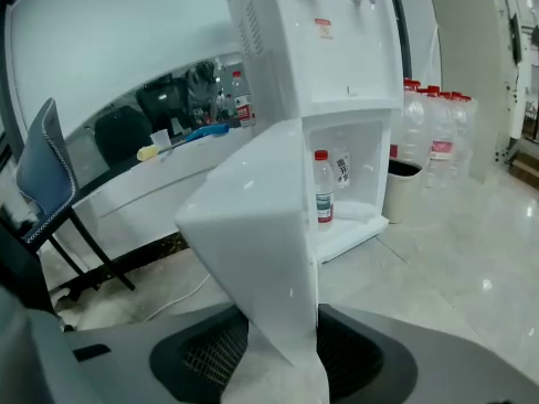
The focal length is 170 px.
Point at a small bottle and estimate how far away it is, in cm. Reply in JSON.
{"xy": [323, 169], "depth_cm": 39.3}
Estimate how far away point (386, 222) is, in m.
0.527
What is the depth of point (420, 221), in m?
0.556
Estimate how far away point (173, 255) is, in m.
0.648
